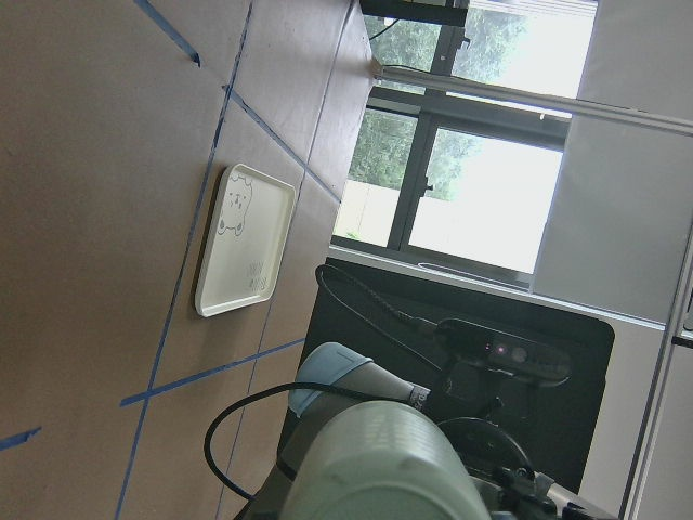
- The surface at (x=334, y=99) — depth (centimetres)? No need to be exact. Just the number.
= 111
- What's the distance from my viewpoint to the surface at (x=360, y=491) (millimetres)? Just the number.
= 161
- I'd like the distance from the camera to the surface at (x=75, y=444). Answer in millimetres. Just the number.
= 509
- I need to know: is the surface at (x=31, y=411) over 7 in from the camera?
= yes
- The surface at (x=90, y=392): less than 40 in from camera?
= yes
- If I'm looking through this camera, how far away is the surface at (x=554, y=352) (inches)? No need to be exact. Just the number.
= 15
